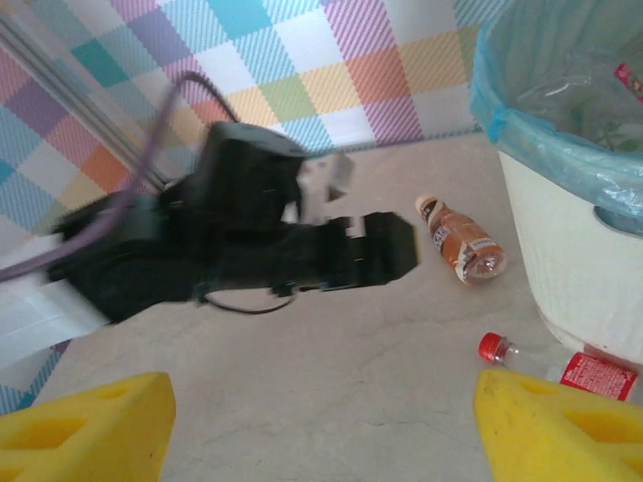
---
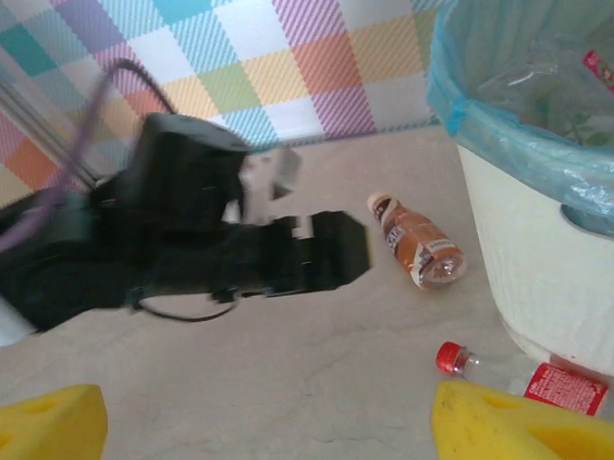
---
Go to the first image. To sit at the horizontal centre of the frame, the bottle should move left.
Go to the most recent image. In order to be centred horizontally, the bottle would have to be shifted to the left.
